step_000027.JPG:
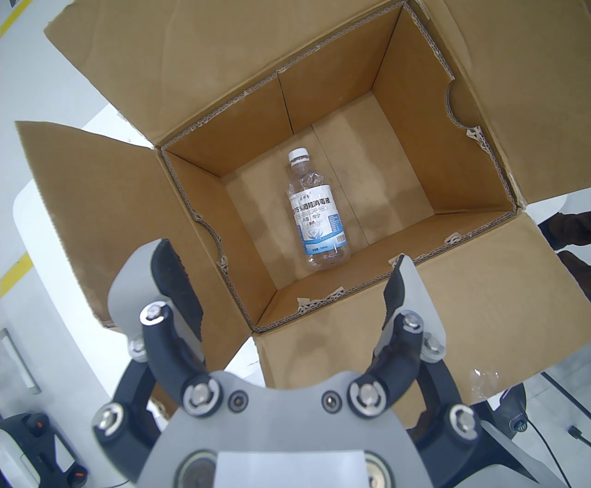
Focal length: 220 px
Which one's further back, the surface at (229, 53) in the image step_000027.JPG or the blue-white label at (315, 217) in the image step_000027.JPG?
The blue-white label at (315, 217) in the image step_000027.JPG.

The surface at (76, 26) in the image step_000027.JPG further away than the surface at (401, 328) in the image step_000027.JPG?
Yep.

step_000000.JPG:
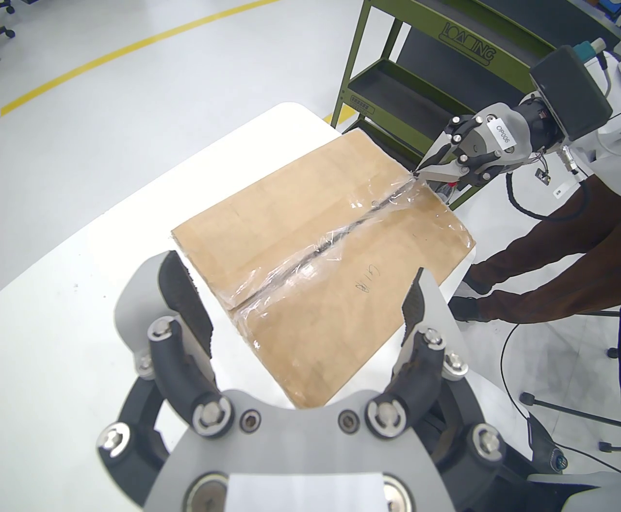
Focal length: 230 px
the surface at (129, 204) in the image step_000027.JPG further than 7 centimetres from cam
Yep.

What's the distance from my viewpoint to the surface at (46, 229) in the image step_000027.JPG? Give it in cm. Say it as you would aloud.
Forty-four centimetres.

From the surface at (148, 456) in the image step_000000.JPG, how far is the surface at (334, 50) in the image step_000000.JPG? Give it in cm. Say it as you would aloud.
Two hundred forty-five centimetres.

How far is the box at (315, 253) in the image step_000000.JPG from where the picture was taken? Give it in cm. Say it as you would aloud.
Twenty-seven centimetres.

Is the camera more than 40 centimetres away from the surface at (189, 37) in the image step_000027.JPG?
Nope.

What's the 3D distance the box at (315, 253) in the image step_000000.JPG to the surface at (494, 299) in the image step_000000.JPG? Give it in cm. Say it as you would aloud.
One hundred seven centimetres.

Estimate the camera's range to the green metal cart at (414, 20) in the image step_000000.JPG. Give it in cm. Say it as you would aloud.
Sixty centimetres.

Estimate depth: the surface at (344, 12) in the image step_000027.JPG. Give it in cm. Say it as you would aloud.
Nineteen centimetres.

